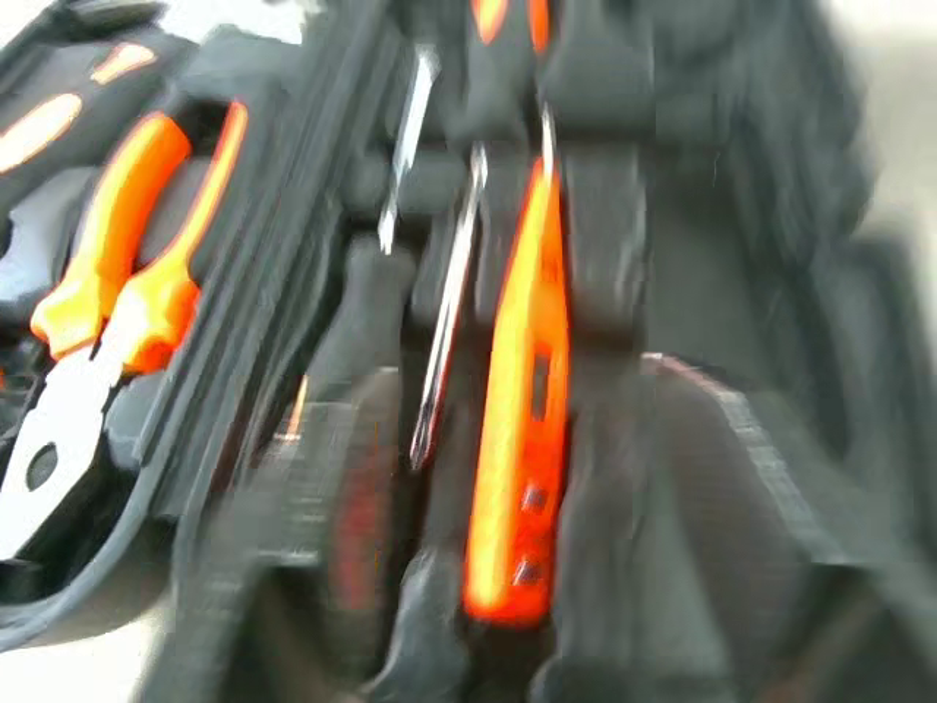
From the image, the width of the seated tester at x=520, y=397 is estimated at 0.7 in.
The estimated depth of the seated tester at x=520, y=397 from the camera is 4.7 in.
